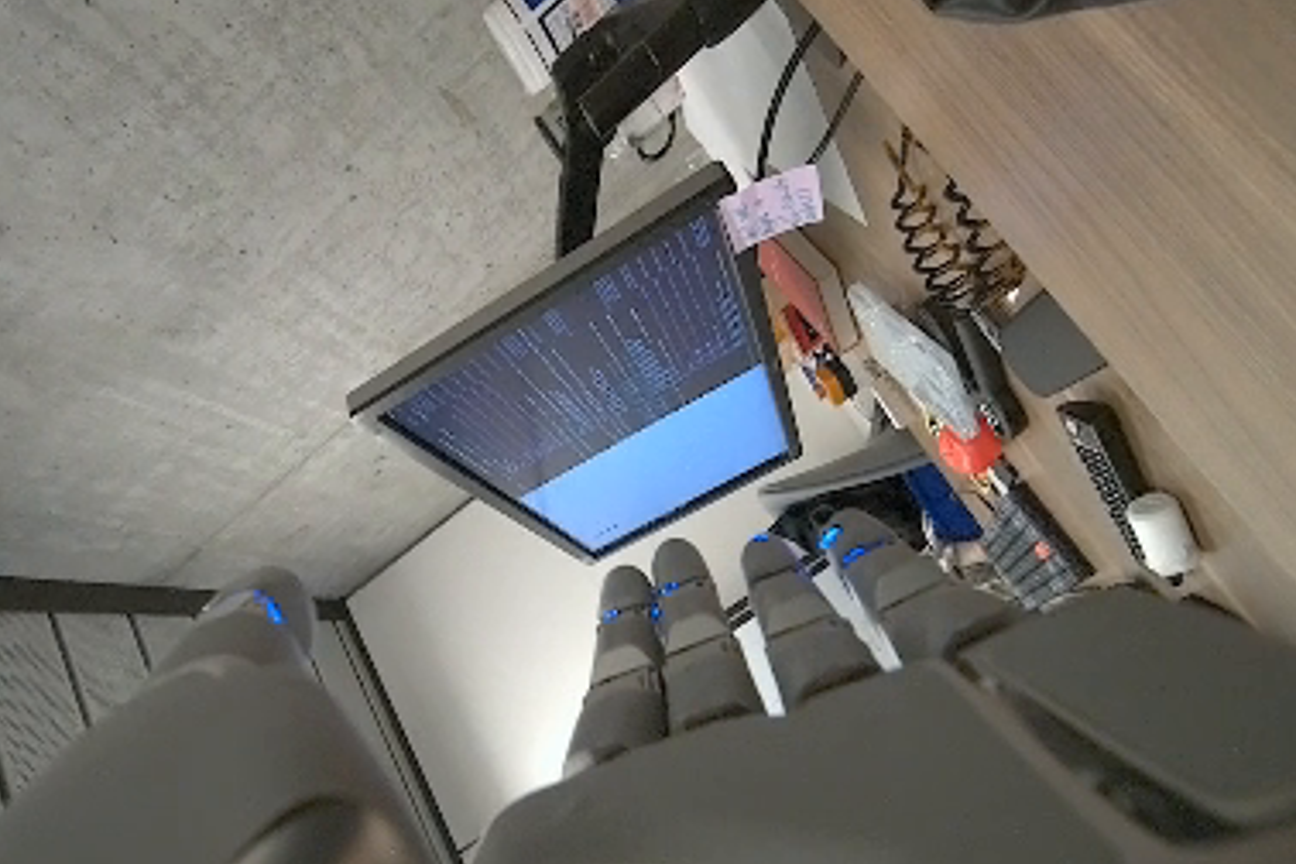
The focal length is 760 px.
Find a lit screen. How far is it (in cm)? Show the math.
Location: (598, 402)
Endpoints: (470, 472), (750, 325)
Size in the image = √((750 - 470)² + (472 - 325)²) = 316 px
Actual size ≈ 33.2 cm
Depth = focal length × actual size / size in the image = 760 × 33.2 / 316 = 79.8 cm
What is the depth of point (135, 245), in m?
1.156
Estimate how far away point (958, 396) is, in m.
0.768
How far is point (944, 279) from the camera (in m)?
0.669
